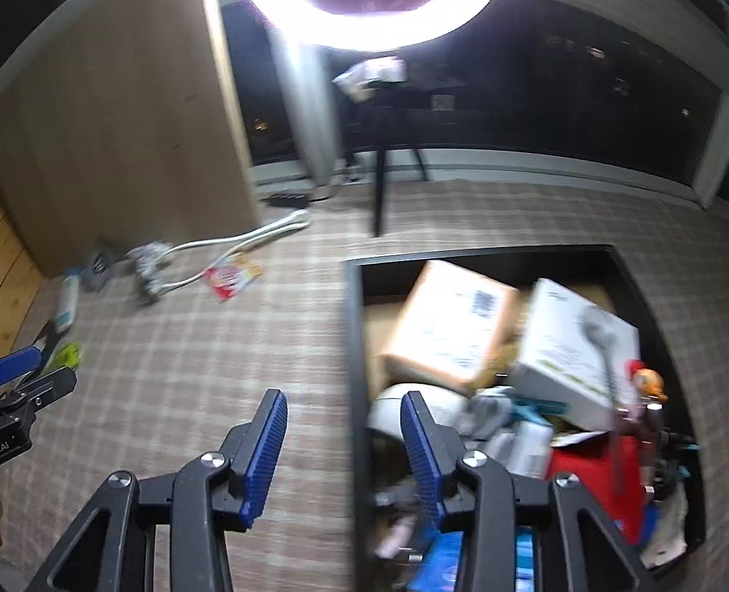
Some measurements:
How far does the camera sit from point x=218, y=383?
It's roughly 28.7 centimeters from the lens.

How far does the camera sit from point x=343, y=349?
It's roughly 30.1 centimeters from the lens.

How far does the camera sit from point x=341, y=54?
It's roughly 33.0 centimeters from the lens.

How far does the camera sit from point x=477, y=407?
It's roughly 19.7 centimeters from the lens.

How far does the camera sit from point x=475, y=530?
It's roughly 5.1 centimeters from the lens.

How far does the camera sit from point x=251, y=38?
It's roughly 31.0 centimeters from the lens.

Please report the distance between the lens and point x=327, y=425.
Approximately 25.7 centimeters.

